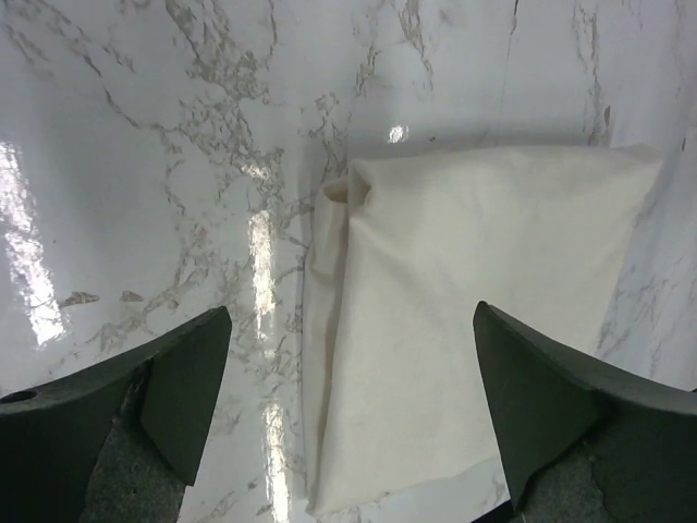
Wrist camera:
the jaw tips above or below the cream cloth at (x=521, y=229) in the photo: below
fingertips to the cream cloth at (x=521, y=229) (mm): 159
